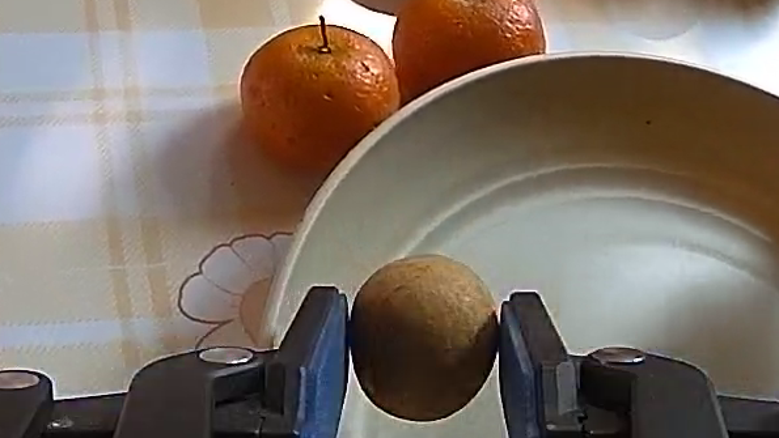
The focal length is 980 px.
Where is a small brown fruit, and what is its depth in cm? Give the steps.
Position in the image: (424, 314)
Endpoints: (422, 256), (422, 420)
Apparent size = 420 − 256 = 164 px
True size ≈ 2.5 cm
Depth = focal length × true size / apparent size = 980 × 2.5 / 164 = 14.9 cm
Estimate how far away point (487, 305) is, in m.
0.144
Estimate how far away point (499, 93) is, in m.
0.223
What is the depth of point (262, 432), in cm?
9.7
